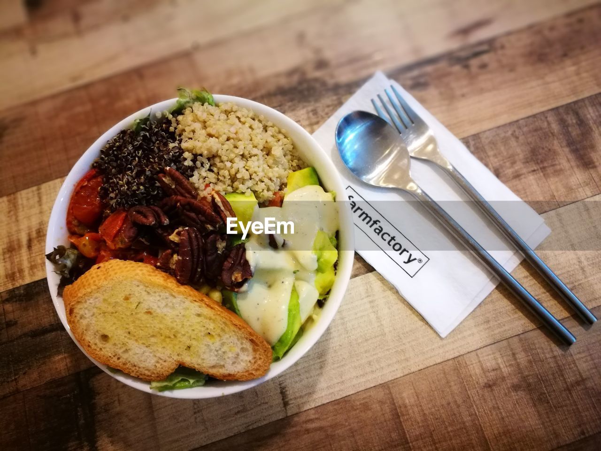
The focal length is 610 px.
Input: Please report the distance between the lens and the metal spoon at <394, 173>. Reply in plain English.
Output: Looks like 40.7cm.
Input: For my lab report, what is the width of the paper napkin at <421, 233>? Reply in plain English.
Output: The paper napkin at <421, 233>: about 10.1cm.
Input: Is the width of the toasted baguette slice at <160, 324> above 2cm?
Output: Yep
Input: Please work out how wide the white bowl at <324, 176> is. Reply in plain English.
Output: 17.6cm wide.
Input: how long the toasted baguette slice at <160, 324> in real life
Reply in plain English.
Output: Around 11.9cm long.
